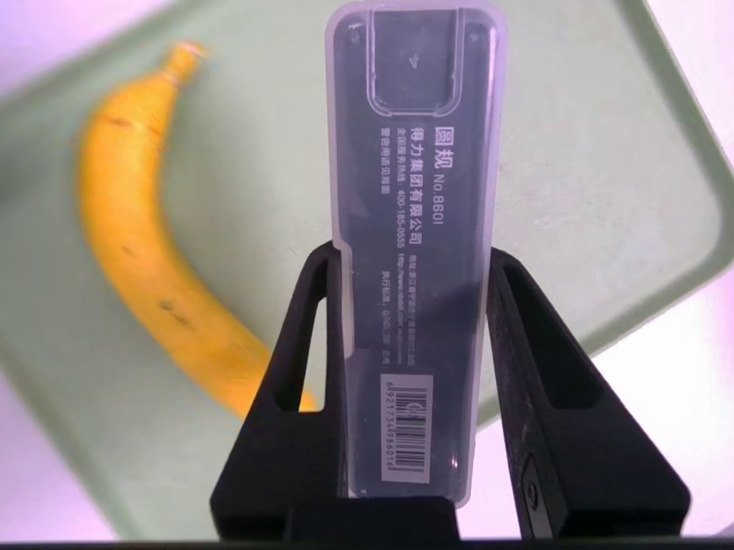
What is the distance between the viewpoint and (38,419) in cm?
25.4

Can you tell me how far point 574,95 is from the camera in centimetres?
26.7

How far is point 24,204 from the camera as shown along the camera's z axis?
0.25 metres

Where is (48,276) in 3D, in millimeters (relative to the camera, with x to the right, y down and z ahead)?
(-162, 1, 250)

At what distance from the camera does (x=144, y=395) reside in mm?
256

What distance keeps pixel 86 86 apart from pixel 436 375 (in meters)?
0.23

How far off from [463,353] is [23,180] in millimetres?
235

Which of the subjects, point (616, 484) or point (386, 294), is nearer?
point (616, 484)

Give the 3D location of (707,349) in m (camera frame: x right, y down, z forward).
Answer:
(0.198, 0.043, 0.281)

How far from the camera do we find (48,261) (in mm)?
250

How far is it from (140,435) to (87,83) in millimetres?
181

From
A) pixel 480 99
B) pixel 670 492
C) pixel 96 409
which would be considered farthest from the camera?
pixel 96 409

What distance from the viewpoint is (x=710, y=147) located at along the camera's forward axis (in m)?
0.27

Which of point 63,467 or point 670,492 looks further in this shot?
point 63,467

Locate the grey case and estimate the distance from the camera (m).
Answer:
(415, 230), 0.137 m

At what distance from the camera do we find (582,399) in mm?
99

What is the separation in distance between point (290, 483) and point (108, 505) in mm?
233

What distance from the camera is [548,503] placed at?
0.278 ft
